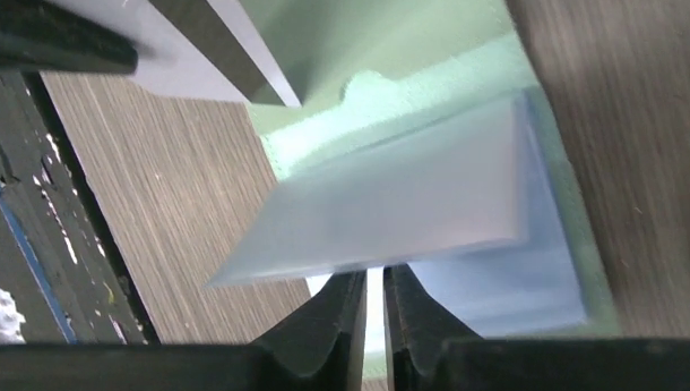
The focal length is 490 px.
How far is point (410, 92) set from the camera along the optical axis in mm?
161

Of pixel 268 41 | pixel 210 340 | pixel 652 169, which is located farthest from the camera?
pixel 210 340

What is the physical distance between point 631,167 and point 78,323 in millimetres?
292

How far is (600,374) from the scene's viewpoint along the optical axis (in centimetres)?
3.1

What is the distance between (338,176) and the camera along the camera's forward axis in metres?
0.165

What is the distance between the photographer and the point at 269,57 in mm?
128

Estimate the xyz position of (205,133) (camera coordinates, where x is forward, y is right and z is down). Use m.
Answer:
(0.208, -0.057, -0.026)

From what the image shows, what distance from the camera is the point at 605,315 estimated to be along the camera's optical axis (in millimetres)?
153

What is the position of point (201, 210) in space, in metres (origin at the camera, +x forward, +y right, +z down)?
(0.222, -0.063, 0.007)

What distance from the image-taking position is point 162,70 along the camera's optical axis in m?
0.143

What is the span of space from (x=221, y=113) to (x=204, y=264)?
7.2cm

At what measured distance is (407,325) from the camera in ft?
0.288

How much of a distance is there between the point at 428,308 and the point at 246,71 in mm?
84

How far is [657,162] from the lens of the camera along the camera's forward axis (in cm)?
13.4

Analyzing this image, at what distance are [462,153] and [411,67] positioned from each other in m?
0.040

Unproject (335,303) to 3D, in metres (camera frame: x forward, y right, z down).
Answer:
(0.102, -0.002, 0.022)

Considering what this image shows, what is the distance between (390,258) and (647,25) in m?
0.094

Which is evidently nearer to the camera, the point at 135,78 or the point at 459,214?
the point at 459,214

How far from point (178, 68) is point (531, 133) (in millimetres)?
104

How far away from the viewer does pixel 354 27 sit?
0.164 meters

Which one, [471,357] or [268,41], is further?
[268,41]

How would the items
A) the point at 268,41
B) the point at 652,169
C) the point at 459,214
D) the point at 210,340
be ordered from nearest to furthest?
1. the point at 459,214
2. the point at 652,169
3. the point at 268,41
4. the point at 210,340

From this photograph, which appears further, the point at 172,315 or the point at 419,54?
the point at 172,315
